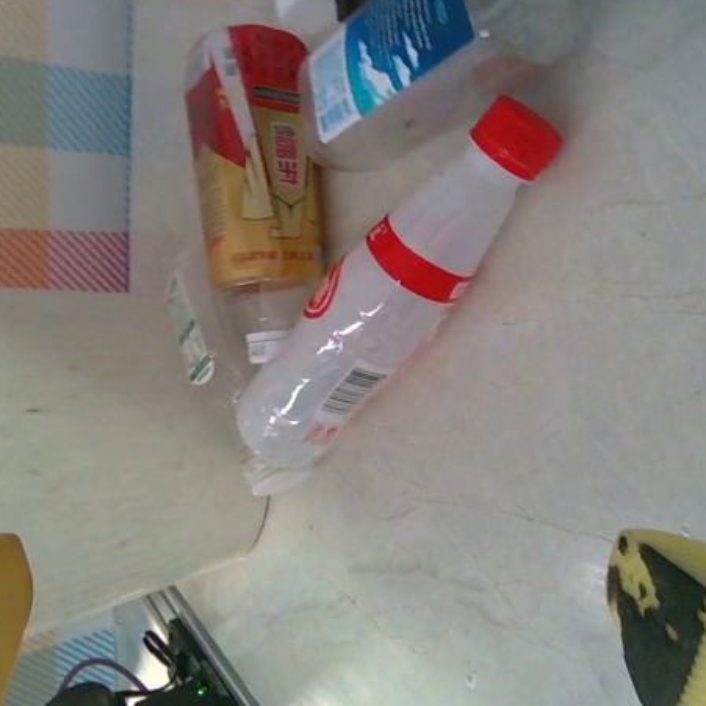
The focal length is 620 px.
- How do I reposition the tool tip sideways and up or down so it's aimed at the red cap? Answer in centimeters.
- right 7cm, up 4cm
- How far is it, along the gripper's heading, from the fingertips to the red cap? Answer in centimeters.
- about 16cm
